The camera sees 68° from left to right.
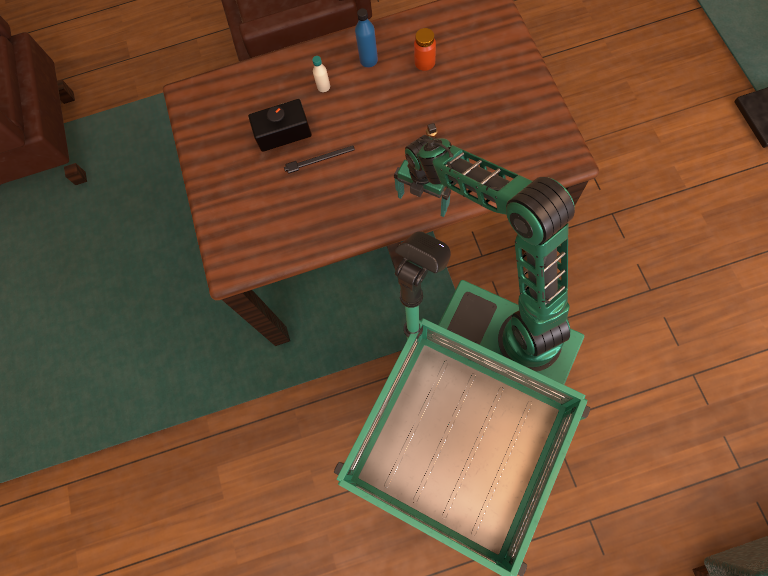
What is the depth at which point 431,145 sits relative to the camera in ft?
4.37

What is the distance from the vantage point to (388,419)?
1.58 meters

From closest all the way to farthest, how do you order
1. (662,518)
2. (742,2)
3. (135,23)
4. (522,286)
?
(522,286) < (662,518) < (742,2) < (135,23)

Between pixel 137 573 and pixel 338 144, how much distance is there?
185.8 centimetres

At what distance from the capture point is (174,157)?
9.412 feet

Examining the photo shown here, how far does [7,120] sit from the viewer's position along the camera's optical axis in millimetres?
2355

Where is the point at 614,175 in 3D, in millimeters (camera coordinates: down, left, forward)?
(-526, -1079, 2687)

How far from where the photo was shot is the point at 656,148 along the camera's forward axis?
2.72 meters

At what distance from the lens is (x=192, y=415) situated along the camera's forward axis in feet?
8.07

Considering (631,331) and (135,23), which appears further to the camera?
(135,23)

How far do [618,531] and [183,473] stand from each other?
1761mm

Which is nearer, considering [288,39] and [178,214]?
[288,39]

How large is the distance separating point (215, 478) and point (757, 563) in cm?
193.8

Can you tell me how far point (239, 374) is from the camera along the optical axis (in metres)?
2.50

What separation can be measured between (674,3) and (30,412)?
3.68 metres

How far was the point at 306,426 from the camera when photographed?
2426 millimetres

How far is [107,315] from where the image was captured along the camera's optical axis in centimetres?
262.9

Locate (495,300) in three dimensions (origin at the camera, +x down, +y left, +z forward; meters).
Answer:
(0.038, -0.338, 1.738)

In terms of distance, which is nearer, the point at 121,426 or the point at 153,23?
the point at 121,426

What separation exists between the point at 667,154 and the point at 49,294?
297.0 centimetres

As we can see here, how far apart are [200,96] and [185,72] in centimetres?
120.2

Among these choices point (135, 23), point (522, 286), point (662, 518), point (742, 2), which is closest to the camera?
point (522, 286)

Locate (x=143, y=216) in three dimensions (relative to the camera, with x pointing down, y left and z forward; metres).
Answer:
(-0.346, 1.163, 2.777)
